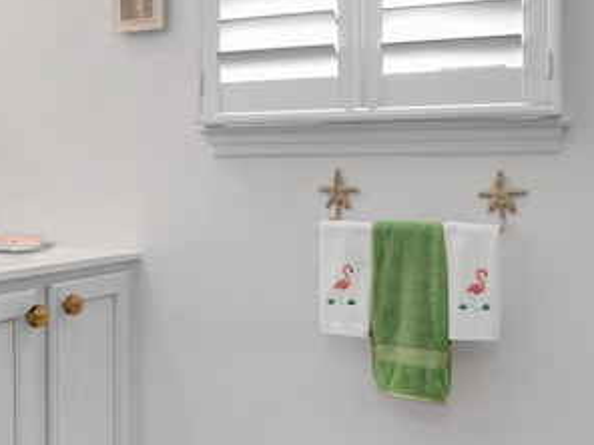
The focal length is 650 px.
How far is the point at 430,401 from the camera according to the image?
1461mm

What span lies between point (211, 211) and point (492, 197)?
2.37ft

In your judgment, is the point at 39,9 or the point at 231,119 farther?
the point at 39,9

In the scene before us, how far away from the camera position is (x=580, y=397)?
1.39 metres

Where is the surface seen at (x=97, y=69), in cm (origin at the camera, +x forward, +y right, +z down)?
(185, -54, -43)

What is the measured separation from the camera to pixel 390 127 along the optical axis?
1498 millimetres

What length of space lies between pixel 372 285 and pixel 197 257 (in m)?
0.51

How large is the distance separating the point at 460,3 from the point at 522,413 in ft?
3.03

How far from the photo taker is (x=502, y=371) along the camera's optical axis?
4.77ft

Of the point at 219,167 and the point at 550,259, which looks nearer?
the point at 550,259

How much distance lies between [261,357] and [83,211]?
655 mm

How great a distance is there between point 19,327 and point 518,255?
109 cm

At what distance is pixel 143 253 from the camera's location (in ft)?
5.95

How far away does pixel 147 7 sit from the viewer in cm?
176

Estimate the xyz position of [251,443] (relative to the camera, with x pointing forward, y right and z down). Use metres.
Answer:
(1.71, -0.11, 0.57)

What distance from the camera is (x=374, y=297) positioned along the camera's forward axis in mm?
1496

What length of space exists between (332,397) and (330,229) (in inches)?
16.8

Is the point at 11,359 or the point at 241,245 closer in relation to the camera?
the point at 11,359

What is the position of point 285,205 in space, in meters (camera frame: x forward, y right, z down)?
(1.64, -0.02, -0.04)

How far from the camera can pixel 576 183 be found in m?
1.37

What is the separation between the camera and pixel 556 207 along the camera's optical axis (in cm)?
139
